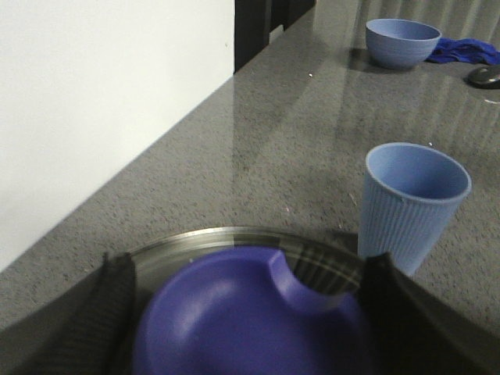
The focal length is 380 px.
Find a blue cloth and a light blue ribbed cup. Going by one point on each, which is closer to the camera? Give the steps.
Blue cloth: at (473, 51), depth ≈ 84.1 cm
Light blue ribbed cup: at (416, 187), depth ≈ 36.0 cm
Comparison: 36.0 < 84.1
Closer: light blue ribbed cup
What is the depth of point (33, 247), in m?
0.355
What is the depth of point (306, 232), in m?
0.400
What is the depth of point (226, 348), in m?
0.105
